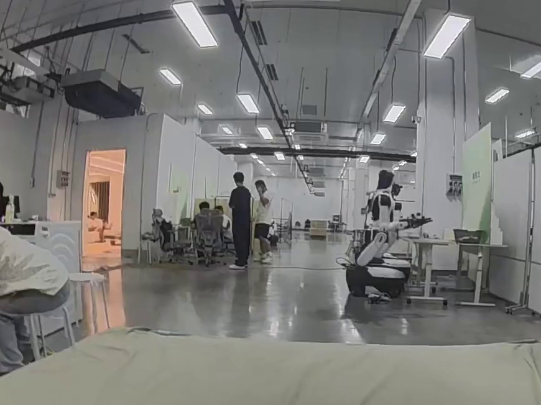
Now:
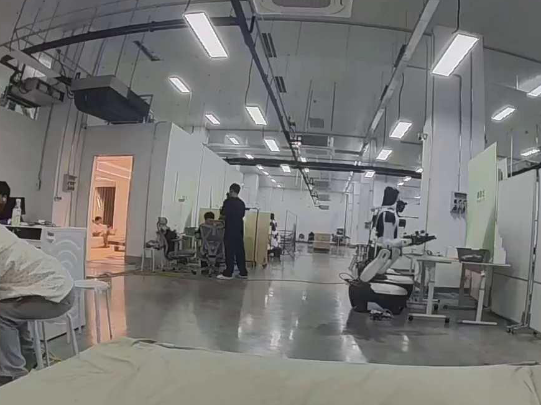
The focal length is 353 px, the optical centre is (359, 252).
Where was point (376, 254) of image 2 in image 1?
[372, 238]
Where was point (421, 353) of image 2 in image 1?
[420, 335]
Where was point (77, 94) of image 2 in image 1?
[67, 90]
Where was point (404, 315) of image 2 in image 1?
[402, 298]
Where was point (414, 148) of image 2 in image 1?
[408, 132]
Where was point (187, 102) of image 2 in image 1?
[178, 93]
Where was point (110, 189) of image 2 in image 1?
[104, 184]
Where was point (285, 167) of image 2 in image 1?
[279, 155]
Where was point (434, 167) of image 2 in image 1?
[428, 150]
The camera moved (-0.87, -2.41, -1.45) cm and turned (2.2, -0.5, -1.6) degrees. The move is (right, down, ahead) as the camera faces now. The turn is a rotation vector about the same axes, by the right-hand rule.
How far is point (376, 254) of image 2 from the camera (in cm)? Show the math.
Same point in image 1: (372, 238)
Lens distortion: small
Without the rotation = (372, 238) rotated by (-2.2, 0.5, 1.6) degrees = (375, 252)
Parallax in y = 252 − 254 = -2 px, too small to triangulate
Depth ≈ 446.8 cm
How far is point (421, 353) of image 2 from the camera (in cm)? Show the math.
Same point in image 1: (420, 335)
Lens distortion: small
Without the rotation = (420, 335) rotated by (-2.2, 0.5, 1.6) degrees = (421, 351)
Parallax in y = 351 − 353 = -2 px, too small to triangulate
Depth ≈ 290.1 cm
